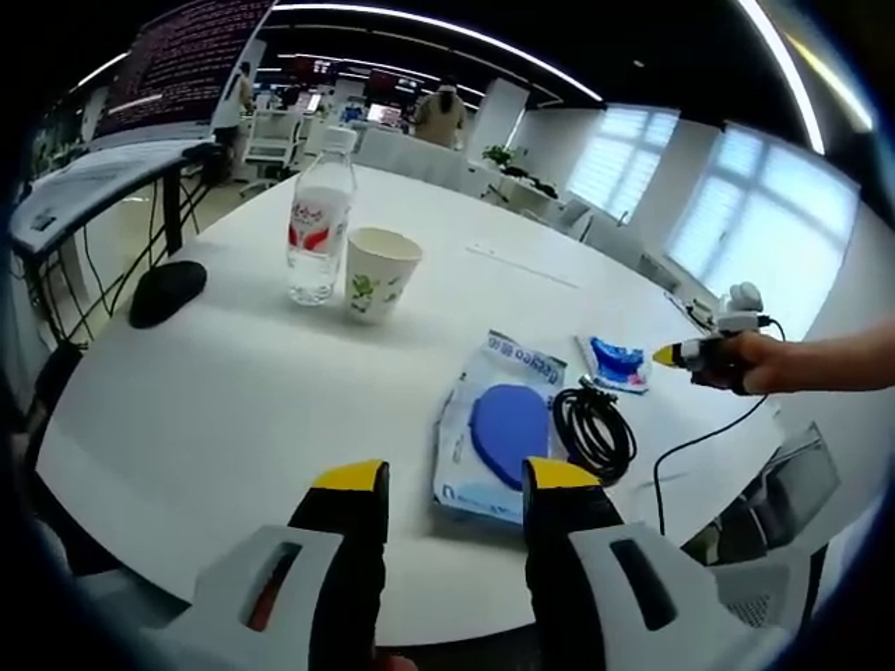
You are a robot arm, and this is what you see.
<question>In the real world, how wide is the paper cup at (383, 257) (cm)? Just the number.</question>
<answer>5.9</answer>
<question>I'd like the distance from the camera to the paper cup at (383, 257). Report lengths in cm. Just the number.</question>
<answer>23.9</answer>
